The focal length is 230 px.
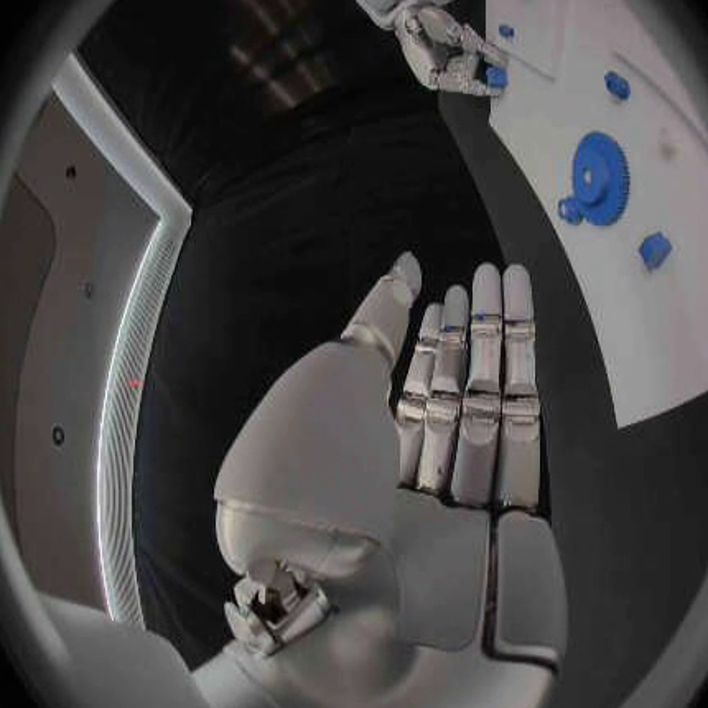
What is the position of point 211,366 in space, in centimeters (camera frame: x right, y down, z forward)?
(-60.7, 4.0, 85.6)

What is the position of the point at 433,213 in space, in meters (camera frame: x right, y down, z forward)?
(0.313, -0.454, 0.800)

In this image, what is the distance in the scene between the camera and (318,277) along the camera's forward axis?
860 mm

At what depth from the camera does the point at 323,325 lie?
0.785 metres

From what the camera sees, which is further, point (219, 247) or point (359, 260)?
point (219, 247)

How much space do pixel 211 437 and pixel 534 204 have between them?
3.372ft

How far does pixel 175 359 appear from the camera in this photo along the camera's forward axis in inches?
36.32

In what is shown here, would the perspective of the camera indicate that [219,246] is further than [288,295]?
Yes

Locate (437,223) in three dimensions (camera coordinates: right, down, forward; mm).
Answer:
(316, -408, 778)

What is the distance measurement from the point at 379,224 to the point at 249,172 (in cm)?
123.3

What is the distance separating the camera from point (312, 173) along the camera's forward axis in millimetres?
1127

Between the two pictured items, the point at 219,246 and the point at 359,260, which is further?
the point at 219,246

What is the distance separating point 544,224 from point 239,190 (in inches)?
68.75

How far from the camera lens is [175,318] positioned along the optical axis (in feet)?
3.373

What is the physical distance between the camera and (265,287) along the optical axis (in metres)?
0.928

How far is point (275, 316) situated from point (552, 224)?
0.862m

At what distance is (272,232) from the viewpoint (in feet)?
3.434

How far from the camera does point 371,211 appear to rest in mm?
894

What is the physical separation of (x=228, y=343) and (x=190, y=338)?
286 mm

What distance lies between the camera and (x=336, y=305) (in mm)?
795

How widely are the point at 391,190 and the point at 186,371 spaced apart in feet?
3.724
